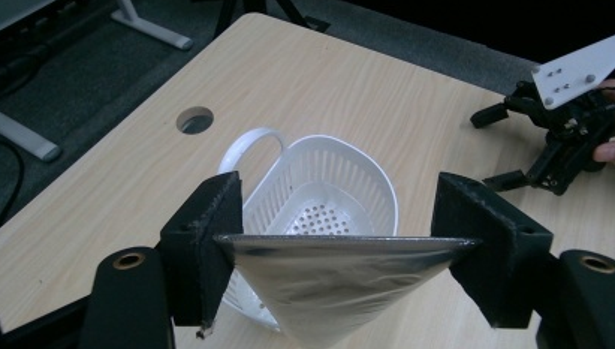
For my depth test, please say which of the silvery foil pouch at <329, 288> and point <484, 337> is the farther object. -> point <484, 337>
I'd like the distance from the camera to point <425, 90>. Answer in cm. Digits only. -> 46.4
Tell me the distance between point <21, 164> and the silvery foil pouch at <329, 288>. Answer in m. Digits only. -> 1.506
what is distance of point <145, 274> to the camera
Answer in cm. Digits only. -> 6.2
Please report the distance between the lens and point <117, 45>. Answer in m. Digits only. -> 1.510
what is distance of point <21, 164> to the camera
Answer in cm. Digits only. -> 117.2
